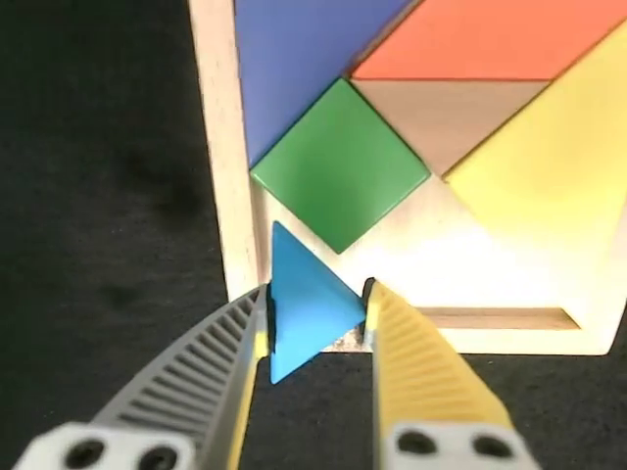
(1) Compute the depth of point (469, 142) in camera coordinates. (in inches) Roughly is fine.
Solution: 5
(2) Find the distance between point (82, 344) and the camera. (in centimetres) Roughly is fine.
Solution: 16
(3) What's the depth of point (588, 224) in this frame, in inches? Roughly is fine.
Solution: 5
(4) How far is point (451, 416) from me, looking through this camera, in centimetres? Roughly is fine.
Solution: 8
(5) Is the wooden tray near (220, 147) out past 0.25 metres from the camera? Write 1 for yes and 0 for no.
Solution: 0
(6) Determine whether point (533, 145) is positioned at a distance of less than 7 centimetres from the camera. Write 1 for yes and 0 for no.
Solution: 0
